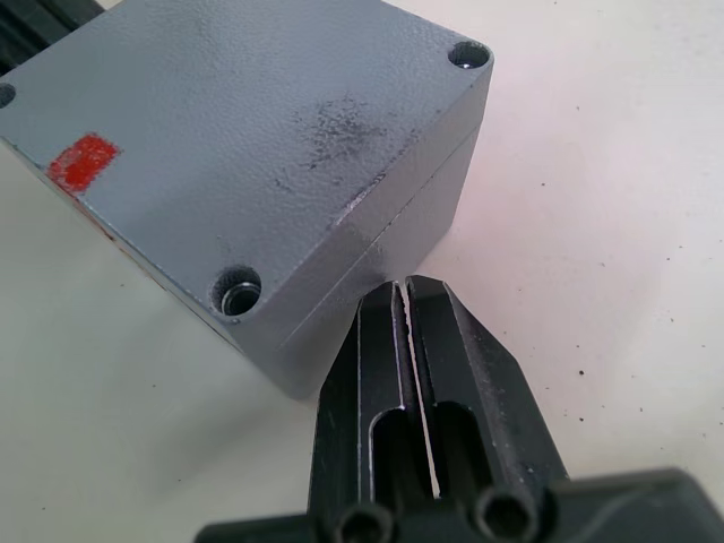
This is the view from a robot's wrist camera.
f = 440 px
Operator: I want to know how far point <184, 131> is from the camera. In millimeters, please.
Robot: Point <184, 131> lies at roughly 84 mm from the camera.
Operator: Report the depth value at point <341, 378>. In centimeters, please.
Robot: Along the camera's viewing axis, point <341, 378> is 7 cm out.
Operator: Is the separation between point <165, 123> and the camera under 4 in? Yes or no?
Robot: yes
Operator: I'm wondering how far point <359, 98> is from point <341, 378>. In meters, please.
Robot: From point <341, 378> to point <359, 98> it is 0.05 m.
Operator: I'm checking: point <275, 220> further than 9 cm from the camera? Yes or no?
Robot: no
